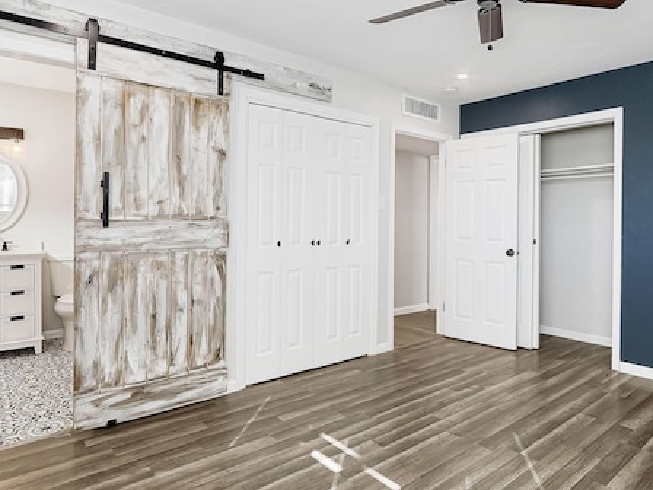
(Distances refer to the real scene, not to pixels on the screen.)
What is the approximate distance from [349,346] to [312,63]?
2590 mm

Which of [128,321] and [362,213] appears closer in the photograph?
[128,321]

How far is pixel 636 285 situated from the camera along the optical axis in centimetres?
381

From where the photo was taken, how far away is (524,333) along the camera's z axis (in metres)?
4.77

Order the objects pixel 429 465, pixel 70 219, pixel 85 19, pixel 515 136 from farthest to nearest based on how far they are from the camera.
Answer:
pixel 70 219
pixel 515 136
pixel 85 19
pixel 429 465

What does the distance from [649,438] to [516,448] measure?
88 cm

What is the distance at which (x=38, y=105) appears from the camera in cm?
526

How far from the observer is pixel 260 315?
385cm

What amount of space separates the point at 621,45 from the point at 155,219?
12.2ft

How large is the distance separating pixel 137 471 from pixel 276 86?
280 centimetres

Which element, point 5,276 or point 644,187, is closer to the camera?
point 644,187

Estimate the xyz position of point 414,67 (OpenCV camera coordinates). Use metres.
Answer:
(0.80, -1.60, 4.05)

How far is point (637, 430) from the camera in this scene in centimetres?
284

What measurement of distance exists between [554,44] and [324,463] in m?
3.33

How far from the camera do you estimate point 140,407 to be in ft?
10.8

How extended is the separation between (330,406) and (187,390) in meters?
1.02

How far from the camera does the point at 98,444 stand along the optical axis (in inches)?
115

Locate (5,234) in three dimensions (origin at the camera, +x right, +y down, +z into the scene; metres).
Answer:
(-3.26, -0.13, 5.17)

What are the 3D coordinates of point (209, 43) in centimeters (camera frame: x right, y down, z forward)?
(-86, -150, 349)

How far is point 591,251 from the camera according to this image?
4835 mm

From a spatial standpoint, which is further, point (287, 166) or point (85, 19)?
point (287, 166)

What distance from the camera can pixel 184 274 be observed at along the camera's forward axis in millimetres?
3450

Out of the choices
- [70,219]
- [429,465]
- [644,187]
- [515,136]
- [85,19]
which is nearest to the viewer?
[429,465]
